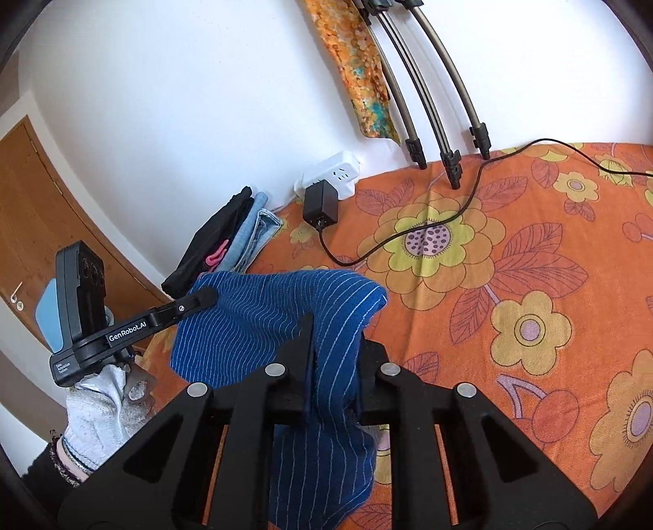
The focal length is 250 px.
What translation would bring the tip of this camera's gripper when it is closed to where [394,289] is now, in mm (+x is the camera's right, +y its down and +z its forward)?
(64, -5, 111)

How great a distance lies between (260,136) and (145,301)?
162.0 centimetres

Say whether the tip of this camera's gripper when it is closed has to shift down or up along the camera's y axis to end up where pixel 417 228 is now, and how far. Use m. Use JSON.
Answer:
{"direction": "up", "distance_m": 0.069}

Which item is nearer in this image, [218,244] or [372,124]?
[372,124]

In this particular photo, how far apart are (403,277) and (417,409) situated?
0.194m

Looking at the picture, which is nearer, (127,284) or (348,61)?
(348,61)

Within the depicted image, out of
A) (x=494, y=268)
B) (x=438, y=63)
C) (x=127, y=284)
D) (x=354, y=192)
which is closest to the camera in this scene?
(x=494, y=268)

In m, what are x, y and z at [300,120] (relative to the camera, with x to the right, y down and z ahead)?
(-0.048, -0.239, 0.395)

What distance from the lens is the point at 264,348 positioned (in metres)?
0.159

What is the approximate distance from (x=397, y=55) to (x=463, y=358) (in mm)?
368

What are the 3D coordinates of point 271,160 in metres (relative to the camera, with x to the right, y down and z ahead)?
(-0.116, -0.199, 0.480)

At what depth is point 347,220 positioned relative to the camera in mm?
373

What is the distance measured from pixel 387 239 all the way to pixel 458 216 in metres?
0.089

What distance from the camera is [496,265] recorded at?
194 mm

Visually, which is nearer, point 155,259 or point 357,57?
point 357,57

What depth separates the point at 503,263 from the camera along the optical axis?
190 millimetres

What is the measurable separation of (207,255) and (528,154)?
0.554m

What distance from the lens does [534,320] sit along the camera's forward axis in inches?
5.56

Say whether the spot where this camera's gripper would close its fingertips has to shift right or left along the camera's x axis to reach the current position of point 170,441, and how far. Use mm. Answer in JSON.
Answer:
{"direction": "left", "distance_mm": 46}

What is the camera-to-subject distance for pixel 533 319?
0.142 meters

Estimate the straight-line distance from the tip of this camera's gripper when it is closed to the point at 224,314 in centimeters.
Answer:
10.5

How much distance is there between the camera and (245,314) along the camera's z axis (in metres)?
0.175

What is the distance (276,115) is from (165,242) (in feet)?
3.209

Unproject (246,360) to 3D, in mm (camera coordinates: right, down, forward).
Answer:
(-58, 73, 162)

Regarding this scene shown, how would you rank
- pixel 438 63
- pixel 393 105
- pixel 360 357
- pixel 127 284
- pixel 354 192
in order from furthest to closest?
pixel 127 284 > pixel 354 192 > pixel 393 105 > pixel 438 63 > pixel 360 357

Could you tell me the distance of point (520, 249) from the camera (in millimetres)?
188

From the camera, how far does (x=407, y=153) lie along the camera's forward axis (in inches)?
15.03
